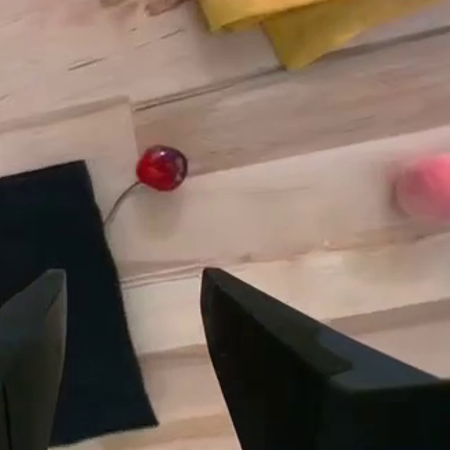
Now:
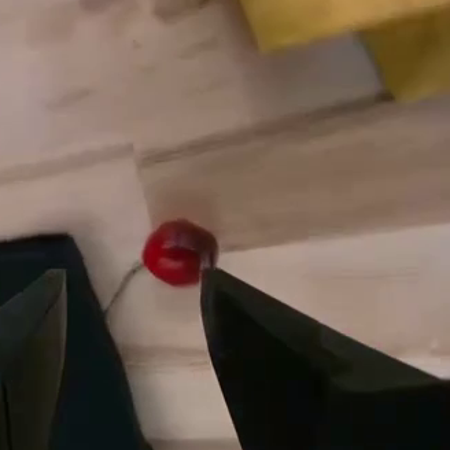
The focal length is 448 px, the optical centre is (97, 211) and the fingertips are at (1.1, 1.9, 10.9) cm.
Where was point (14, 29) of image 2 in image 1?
[52, 14]
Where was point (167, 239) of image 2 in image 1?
[155, 155]
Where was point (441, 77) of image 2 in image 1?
[309, 54]
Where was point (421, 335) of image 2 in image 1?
[317, 236]
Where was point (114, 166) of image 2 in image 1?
[116, 112]
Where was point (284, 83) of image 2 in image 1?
[224, 56]
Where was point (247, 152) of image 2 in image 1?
[202, 102]
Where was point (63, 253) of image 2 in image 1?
[76, 176]
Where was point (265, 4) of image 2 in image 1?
[215, 0]
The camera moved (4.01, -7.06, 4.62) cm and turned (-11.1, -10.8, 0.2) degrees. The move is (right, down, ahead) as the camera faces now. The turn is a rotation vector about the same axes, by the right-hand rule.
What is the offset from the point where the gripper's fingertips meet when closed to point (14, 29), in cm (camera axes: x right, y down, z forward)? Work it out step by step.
Same point in image 1: (52, 14)
Lens distortion: small
Without the rotation = (52, 14) rotated by (11.1, 10.8, -0.2) degrees = (136, -101)
Disparity in y = -101 - 29 = -130 px
Pixels from centre = -101 - 211 = -312 px
Depth = (focal length · move down - pixels from centre · move ahead) / disparity = (448 · (-7.06) - (-312) · 4.62) / (-130) = (-3162.88 - (-1441.44)) / (-130) = -1721.44 / (-130) = 13.2 cm
Right of the camera = (x - centre x) · depth / focal length = (14 - 97) · 13.2 / 448 = -2.4 cm
Down from the camera = (y - centre y) · depth / focal length = (29 - 211) · 13.2 / 448 = -5.4 cm
From the fingertips = (right, down, depth) - fingertips = (-2.4, -5.4, 13.2) - (1.1, 1.9, 10.9) = (-3.5, -7.3, 2.3) cm
Would the fingertips close on that exact spot? no
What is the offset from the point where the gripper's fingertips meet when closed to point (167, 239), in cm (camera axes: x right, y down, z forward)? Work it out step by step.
Same point in image 1: (155, 155)
Lens distortion: small
Without the rotation = (155, 155) rotated by (11.1, 10.8, -0.2) degrees = (249, 58)
Disparity in y = 58 - 239 = -181 px
Pixels from centre = 58 - 211 = -153 px
Depth = (focal length · move down - pixels from centre · move ahead) / disparity = (448 · (-7.06) - (-153) · 4.62) / (-181) = (-3162.88 - (-706.86)) / (-181) = -2456.02 / (-181) = 13.6 cm
Right of the camera = (x - centre x) · depth / focal length = (167 - 97) · 13.6 / 448 = 2.1 cm
Down from the camera = (y - centre y) · depth / focal length = (239 - 211) · 13.6 / 448 = 0.8 cm
From the fingertips = (right, down, depth) - fingertips = (2.1, 0.8, 13.6) - (1.1, 1.9, 10.9) = (1.0, -1.1, 2.7) cm
Would the fingertips close on that exact spot? no
